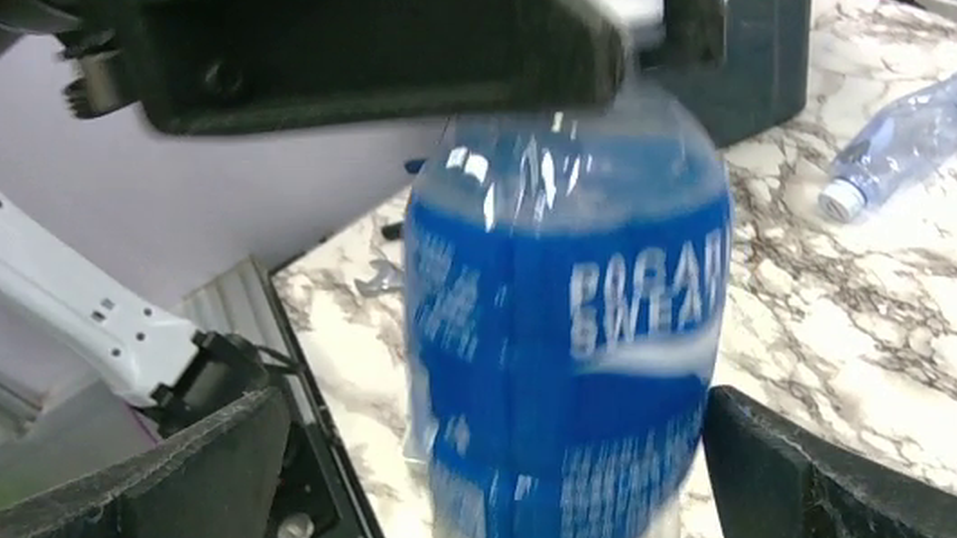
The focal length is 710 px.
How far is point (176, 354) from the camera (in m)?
0.499
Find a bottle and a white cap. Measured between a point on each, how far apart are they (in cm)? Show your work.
Bottle: at (916, 132), depth ≈ 57.9 cm
White cap: at (840, 197), depth ≈ 55.2 cm
Offset in the image plane ≈ 9.6 cm
Depth offset = 57.9 - 55.2 = 2.7 cm
Total distance = sqrt(offset in the image plane^2 + depth offset^2) = sqrt(9.6^2 + 2.7^2) = 10.0 cm
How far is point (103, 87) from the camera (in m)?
0.120
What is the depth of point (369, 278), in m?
0.727
